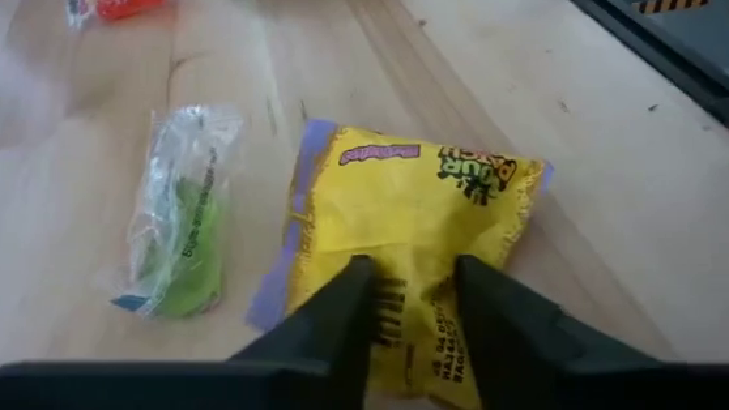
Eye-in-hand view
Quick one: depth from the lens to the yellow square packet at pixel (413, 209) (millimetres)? Its depth is about 108 mm.
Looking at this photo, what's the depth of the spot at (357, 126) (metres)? 0.157 m from the camera.
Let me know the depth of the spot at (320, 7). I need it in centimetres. About 21.5 cm from the camera.
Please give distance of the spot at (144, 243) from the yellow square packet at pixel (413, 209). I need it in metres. 0.077 m or so.
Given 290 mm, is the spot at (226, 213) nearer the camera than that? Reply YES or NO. YES
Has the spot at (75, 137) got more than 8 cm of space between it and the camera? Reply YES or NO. YES
